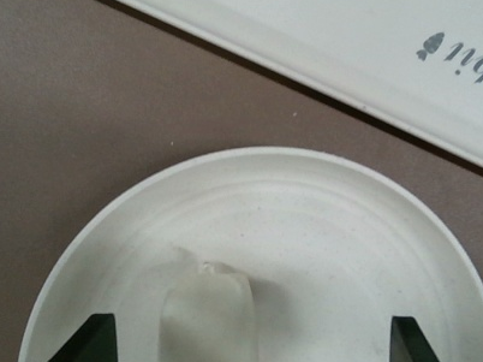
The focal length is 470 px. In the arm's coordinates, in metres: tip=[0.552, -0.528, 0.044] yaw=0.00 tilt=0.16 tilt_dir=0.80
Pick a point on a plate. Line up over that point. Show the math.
Plate: pixel (339, 249)
Where the gripper would land: (251, 329)
Gap right in the picture: about 0.042 m
Gap up in the picture: about 0.025 m
Picture right, in the arm's axes = (cos(yaw), sin(yaw)) = (cos(0.00), sin(0.00)) = (1.000, 0.000)
Picture up, in the arm's axes = (-sin(yaw), cos(yaw)) = (0.000, 1.000)
Move = gap right * picture right + gap up * picture up = 0.042 * (1.000, 0.000) + 0.025 * (0.000, 1.000) = (0.042, 0.025) m
Target = tip + move = (0.552, -0.528) + (0.042, 0.025) = (0.594, -0.503) m
Length of the move = sqrt(0.042^2 + 0.025^2) = 0.049 m
Lined up before moving (within 0.02 m)? 0.049 >= 0.02, so no
